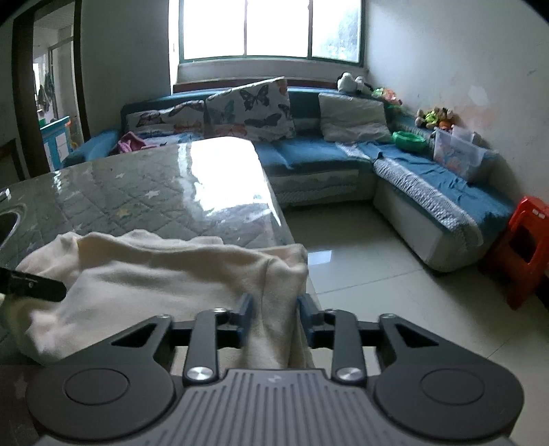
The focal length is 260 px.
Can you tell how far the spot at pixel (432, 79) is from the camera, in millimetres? 1446 millimetres
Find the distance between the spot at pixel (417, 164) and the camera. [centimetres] 133.7 centimetres
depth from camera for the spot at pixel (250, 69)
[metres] 2.086 metres
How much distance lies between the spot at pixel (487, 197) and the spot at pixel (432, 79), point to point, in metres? 1.117 metres
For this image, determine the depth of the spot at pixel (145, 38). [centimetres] 125.6 centimetres
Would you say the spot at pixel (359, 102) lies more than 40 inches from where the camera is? yes
